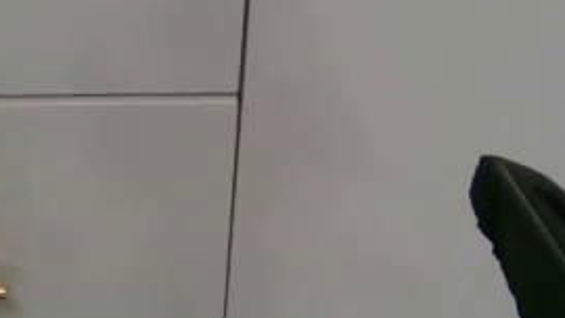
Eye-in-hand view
Q1. I'd like to know the distance between the point at (x=218, y=310) and the point at (x=308, y=164).
[A] 79 mm
[B] 127 mm
A1. B

Q2. Which is farther out, the point at (x=199, y=47) or the point at (x=250, y=174)?
[A] the point at (x=199, y=47)
[B] the point at (x=250, y=174)
A2. B

Q3. Depth reading at the point at (x=241, y=99)?
[A] 458 mm
[B] 646 mm
[C] 324 mm
A3. C

